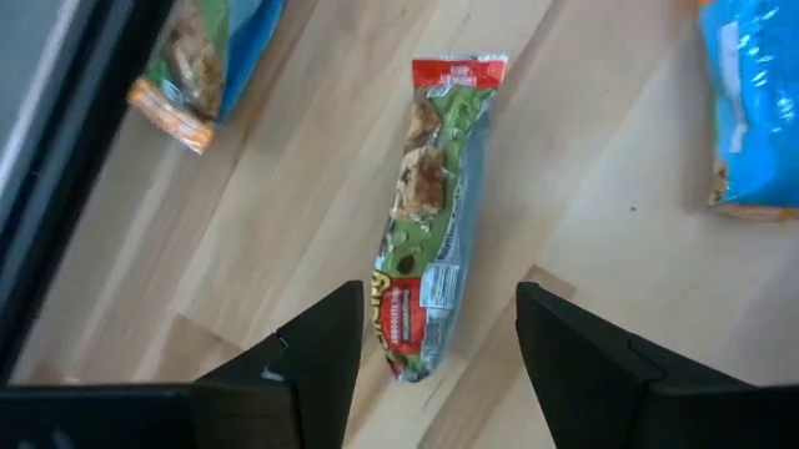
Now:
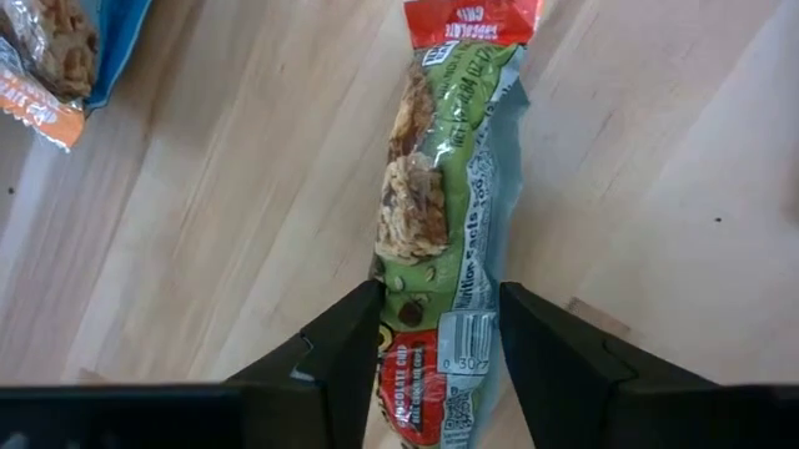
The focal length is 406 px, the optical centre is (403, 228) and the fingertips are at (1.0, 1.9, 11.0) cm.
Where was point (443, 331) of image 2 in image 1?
[425, 277]
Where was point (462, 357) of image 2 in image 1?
[436, 297]
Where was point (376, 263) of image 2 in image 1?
[389, 224]
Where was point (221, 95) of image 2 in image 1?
[294, 119]
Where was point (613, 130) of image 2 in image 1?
[553, 148]
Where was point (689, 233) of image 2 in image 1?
[613, 218]
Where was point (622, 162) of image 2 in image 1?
[560, 170]
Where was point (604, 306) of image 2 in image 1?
[556, 271]
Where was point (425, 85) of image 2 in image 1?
[431, 108]
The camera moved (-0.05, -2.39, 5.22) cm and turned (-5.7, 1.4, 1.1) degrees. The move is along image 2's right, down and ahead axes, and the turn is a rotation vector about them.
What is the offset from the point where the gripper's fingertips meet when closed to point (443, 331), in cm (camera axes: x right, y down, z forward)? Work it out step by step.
In image 1: (425, 277)
Lens distortion: small
Without the rotation = (425, 277) rotated by (5.7, -1.4, -1.1) degrees = (415, 236)
Shift in y = 236 − 331 = -95 px
Pixels from centre = 236 − 228 = 8 px
Depth = (focal length × move down − pixels from centre × move ahead) / shift = (406 × (-2.39) − 8 × 5.22) / (-95) = (-970.34 − 41.76) / (-95) = -1012.1 / (-95) = 10.7 cm
Right of the camera = (x − centre x) × depth / focal length = (443 − 403) × 10.7 / 406 = 1.1 cm
Down from the camera = (y − centre y) × depth / focal length = (331 − 228) × 10.7 / 406 = 2.7 cm
From the fingertips = (right, down, depth) − fingertips = (1.1, 2.7, 10.7) − (1.0, 1.9, 11.0) = (0.1, 0.8, -0.3) cm
Is that point where the fingertips would close? yes
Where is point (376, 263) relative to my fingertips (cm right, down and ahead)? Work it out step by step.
In image 1: (389, 224)
Lens distortion: small
Without the rotation = (389, 224) rotated by (5.7, -1.4, -1.1) degrees = (378, 184)
Shift in y = 184 − 263 = -79 px
Pixels from centre = 184 − 228 = -44 px
Depth = (focal length × move down − pixels from centre × move ahead) / shift = (406 × (-2.39) − (-44) × 5.22) / (-79) = (-970.34 − (-229.68)) / (-79) = -740.66 / (-79) = 9.4 cm
Right of the camera = (x − centre x) × depth / focal length = (376 − 403) × 9.4 / 406 = -0.6 cm
Down from the camera = (y − centre y) × depth / focal length = (263 − 228) × 9.4 / 406 = 0.8 cm
From the fingertips = (right, down, depth) − fingertips = (-0.6, 0.8, 9.4) − (1.0, 1.9, 11.0) = (-1.6, -1.1, -1.6) cm
Is that point where the fingertips would close? maybe
